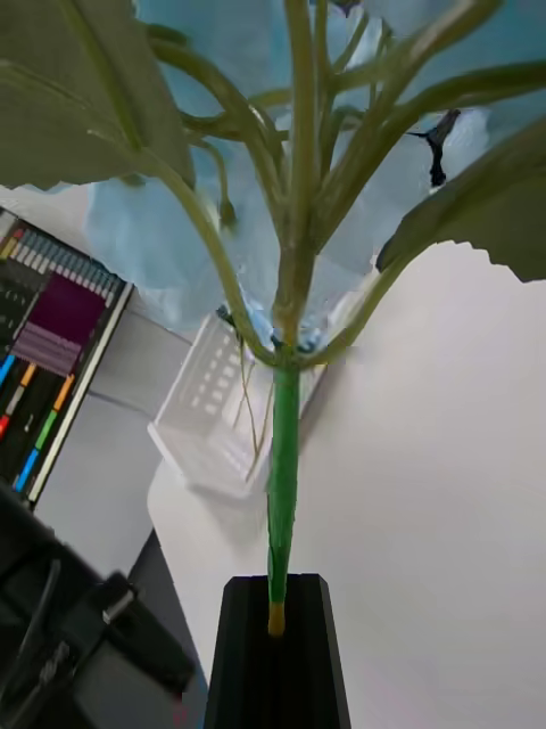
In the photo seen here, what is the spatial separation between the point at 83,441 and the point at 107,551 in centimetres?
70.2

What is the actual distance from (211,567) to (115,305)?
1614mm

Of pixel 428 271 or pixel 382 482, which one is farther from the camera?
pixel 428 271

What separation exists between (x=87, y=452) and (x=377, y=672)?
2153 mm

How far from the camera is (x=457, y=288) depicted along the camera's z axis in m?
0.506

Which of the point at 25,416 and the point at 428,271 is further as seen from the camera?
the point at 25,416

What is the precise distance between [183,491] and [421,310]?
0.568m

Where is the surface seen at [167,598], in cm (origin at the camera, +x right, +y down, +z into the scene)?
(-48.7, 113.7, 217.2)

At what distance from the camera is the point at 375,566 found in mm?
443

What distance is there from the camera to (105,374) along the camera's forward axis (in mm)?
2198

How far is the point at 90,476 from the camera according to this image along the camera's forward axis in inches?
91.65

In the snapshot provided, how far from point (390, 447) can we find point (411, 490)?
58mm

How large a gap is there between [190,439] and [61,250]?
153.8 cm

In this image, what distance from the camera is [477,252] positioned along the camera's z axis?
1.652 ft

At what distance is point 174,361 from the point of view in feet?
7.700

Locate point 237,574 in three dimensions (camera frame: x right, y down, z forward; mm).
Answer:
(-42, 291, 620)

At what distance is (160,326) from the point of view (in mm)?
2267

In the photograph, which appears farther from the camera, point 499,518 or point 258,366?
point 258,366

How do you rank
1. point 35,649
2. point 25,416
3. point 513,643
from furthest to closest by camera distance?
point 25,416, point 513,643, point 35,649

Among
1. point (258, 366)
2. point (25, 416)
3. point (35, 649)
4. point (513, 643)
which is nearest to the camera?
point (35, 649)

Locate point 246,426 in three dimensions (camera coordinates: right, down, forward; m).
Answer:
(-0.035, 0.101, 0.747)

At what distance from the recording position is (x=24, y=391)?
1753 millimetres

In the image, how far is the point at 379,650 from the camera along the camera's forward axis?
40.3 centimetres
